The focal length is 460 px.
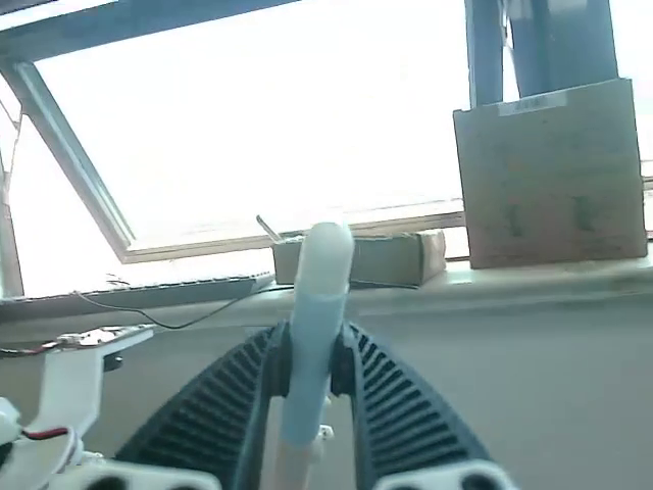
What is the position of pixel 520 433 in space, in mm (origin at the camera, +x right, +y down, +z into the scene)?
(204, 211, 520)

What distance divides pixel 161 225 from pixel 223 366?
75.0 centimetres

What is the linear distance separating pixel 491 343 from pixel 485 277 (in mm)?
74

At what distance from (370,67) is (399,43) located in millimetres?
51

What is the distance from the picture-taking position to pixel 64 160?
737 millimetres

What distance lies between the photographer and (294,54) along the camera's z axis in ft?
2.210

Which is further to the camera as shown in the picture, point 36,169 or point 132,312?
point 36,169

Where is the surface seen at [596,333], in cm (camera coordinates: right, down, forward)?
(27.6, 9.4, 49.6)

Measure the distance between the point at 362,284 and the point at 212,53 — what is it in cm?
43.2

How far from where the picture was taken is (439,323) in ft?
1.718

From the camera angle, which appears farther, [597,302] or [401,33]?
[401,33]

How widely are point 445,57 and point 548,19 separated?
14.2 cm

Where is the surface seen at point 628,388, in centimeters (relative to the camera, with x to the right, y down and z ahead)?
(31.0, 15.4, 49.5)

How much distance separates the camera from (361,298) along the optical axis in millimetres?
519

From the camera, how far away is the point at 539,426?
0.516 m

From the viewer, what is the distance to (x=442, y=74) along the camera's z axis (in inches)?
25.79

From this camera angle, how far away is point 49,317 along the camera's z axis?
0.604m

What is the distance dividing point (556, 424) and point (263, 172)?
53.4 centimetres

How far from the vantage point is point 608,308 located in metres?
0.491

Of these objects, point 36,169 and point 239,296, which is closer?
point 239,296

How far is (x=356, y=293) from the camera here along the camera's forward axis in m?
0.520
